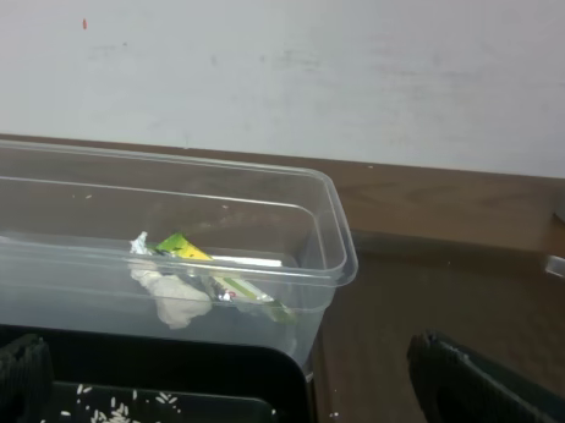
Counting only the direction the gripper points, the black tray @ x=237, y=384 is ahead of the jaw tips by 4.4 inches.
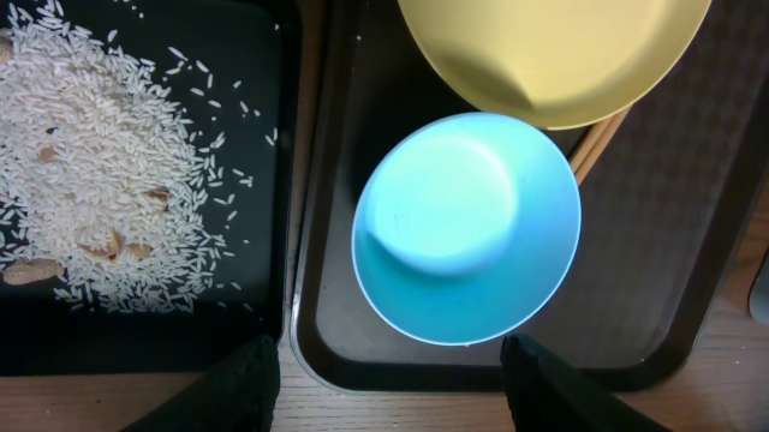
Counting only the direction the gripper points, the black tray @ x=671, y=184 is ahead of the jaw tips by 7.0 inches.
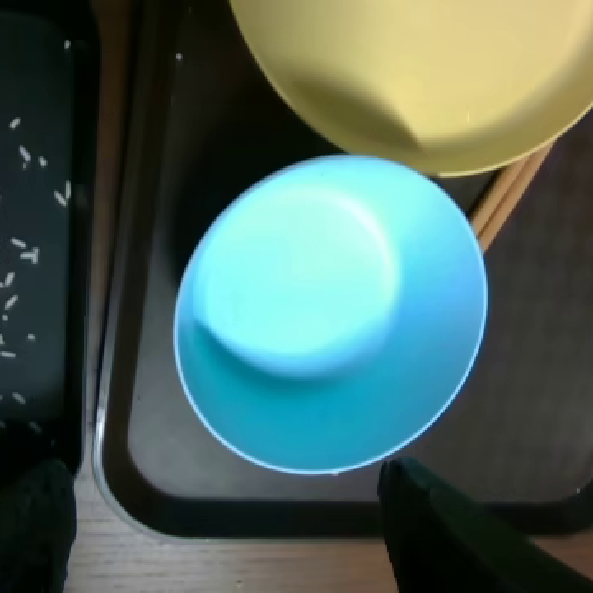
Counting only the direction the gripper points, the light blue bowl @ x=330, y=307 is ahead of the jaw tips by 5.6 inches.
